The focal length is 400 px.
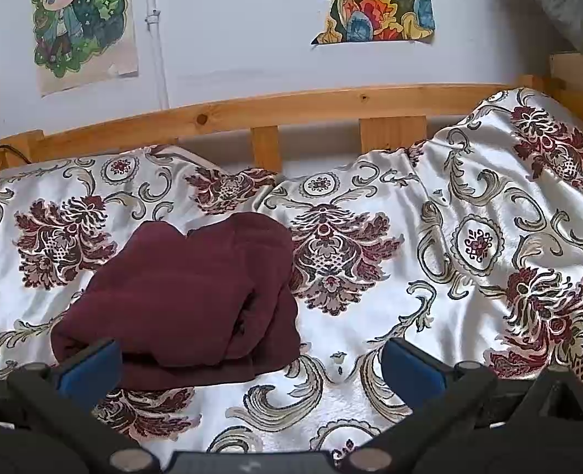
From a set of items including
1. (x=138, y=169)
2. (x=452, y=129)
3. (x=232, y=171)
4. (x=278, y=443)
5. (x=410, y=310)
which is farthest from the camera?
(x=232, y=171)

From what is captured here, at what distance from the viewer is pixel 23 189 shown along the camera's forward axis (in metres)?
0.539

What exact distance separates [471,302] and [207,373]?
242mm

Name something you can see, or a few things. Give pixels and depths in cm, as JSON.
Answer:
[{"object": "hump", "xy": [538, 160], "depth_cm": 41.6}, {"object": "garment", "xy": [187, 297], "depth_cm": 32.6}]

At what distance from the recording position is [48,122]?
2.550ft

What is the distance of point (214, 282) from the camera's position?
352 millimetres

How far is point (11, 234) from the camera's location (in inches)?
18.47

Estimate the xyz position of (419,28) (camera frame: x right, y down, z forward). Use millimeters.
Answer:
(250, -391, 673)

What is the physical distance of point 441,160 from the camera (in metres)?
0.541

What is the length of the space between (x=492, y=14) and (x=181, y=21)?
613 millimetres

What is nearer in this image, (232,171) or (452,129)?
(452,129)

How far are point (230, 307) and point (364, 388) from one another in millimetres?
122

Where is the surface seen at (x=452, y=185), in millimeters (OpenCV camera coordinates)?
(210, -67, 499)

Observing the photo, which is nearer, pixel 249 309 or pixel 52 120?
pixel 249 309

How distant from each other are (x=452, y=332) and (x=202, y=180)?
49.4cm

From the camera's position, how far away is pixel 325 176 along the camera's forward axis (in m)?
0.651

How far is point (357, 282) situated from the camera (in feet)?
1.425

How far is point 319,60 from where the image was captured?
0.710 metres
